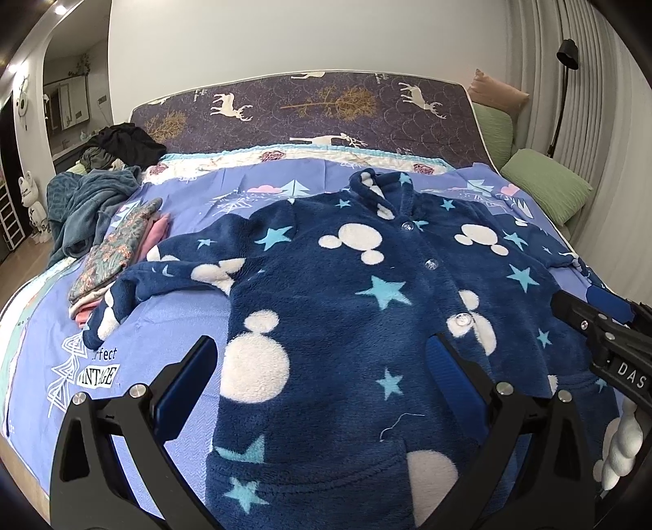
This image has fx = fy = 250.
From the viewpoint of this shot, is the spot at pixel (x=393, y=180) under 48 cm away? Yes
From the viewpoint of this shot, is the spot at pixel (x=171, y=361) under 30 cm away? Yes
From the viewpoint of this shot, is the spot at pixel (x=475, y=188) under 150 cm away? Yes
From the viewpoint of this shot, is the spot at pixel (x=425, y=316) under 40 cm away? Yes
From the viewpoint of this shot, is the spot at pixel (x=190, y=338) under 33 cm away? Yes
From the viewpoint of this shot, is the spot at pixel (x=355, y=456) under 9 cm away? No
